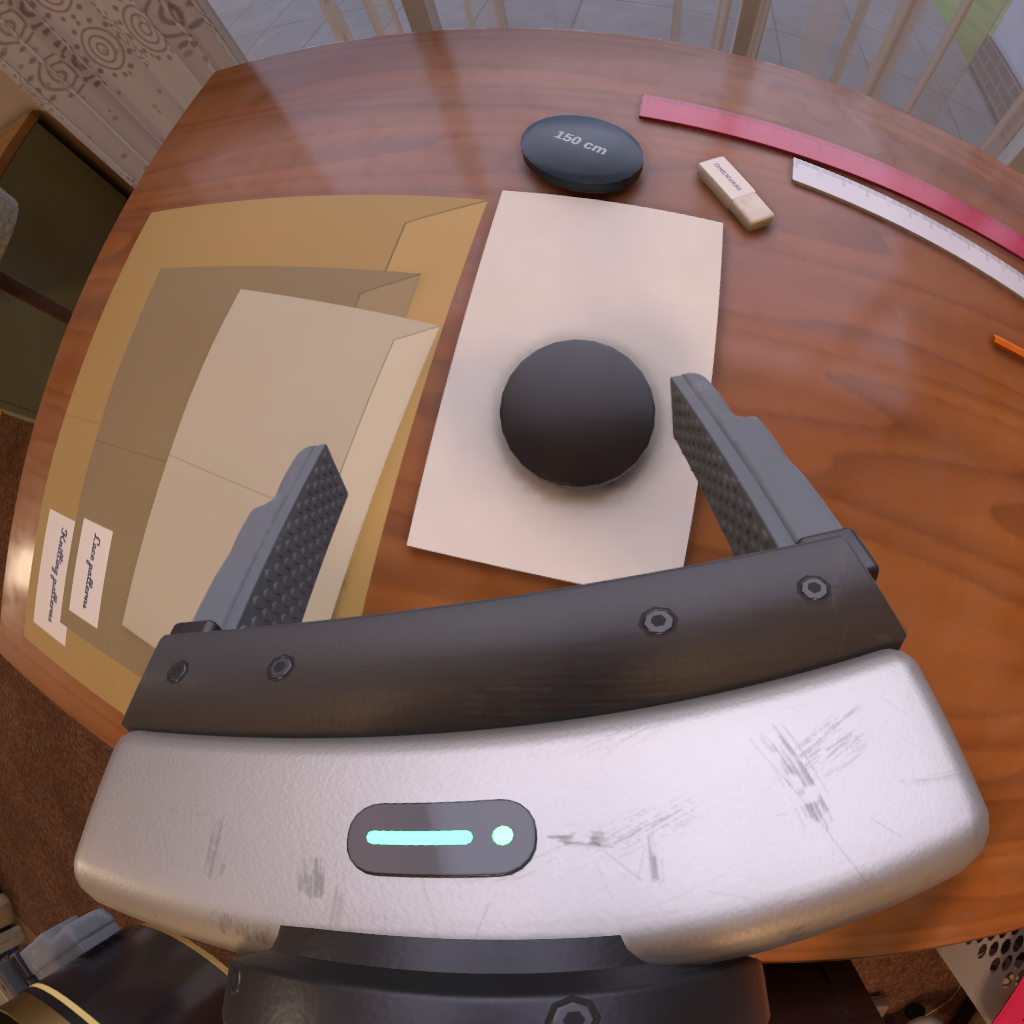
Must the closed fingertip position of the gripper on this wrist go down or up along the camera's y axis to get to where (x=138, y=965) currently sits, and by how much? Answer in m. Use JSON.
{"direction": "down", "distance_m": 0.160}

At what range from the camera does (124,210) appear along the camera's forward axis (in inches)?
14.95

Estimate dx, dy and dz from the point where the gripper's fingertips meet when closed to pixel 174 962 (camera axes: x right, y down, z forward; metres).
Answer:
(-0.101, 0.162, -0.058)

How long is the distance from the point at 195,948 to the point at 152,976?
0.02 metres

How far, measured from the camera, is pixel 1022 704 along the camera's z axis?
22.2 cm

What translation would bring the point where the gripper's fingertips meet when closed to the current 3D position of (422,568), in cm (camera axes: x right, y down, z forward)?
(-4.6, 5.4, 13.7)

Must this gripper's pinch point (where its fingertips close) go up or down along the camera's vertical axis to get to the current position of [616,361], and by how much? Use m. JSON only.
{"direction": "up", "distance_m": 0.060}

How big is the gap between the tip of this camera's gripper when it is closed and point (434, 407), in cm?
15.9

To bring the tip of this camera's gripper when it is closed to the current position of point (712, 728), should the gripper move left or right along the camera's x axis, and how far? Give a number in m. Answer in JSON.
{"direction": "right", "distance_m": 0.024}

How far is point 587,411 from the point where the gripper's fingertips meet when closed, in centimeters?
13.1

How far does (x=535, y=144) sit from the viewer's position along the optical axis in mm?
297

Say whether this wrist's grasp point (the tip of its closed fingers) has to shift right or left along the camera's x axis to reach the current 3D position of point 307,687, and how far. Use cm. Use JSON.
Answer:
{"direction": "left", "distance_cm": 2.3}

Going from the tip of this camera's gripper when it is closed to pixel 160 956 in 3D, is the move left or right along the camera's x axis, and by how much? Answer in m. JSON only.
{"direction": "left", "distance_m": 0.106}

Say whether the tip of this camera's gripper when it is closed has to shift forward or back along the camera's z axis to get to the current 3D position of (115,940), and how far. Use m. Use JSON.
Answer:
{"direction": "back", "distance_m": 0.057}

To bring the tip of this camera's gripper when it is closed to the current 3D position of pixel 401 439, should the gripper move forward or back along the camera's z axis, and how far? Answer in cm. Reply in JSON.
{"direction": "forward", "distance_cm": 14.8}

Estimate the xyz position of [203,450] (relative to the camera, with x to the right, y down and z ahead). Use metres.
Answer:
(-0.215, -0.043, 0.317)

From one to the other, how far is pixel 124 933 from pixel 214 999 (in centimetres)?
4.3

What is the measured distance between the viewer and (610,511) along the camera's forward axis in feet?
0.90

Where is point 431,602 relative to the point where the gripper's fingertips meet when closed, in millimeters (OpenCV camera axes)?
(-41, 73, 134)
